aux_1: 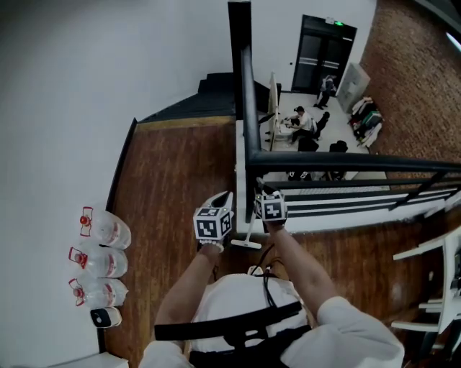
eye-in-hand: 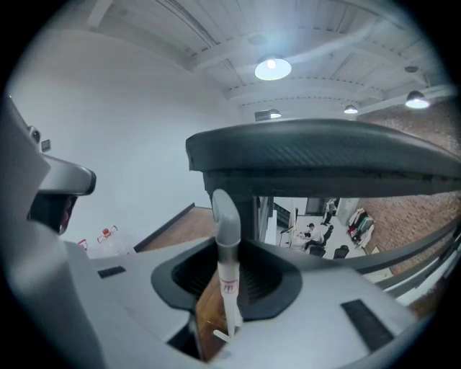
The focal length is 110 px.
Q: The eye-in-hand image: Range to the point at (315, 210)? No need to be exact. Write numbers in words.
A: eighteen feet
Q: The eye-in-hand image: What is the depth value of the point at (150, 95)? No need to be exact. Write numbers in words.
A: four feet
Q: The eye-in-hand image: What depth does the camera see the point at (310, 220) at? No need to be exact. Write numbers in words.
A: seventeen feet
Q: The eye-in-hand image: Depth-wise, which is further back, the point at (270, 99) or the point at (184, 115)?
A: the point at (270, 99)
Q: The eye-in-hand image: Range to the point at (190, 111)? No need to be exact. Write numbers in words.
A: six feet
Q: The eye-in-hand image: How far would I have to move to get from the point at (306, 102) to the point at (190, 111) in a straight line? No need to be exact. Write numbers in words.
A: eighteen feet
